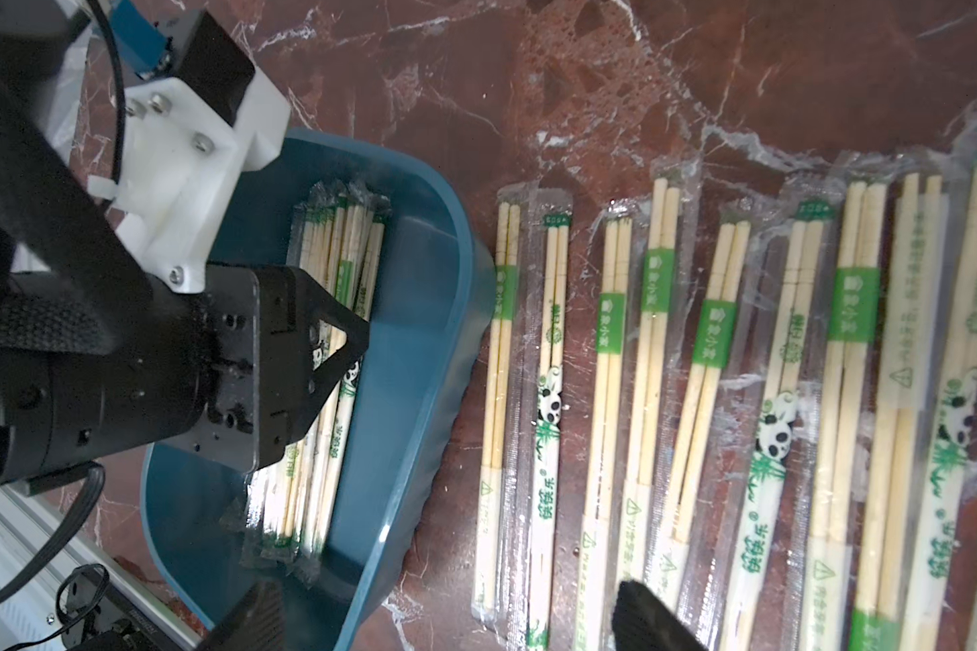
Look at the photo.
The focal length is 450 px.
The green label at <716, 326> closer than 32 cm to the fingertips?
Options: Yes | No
Yes
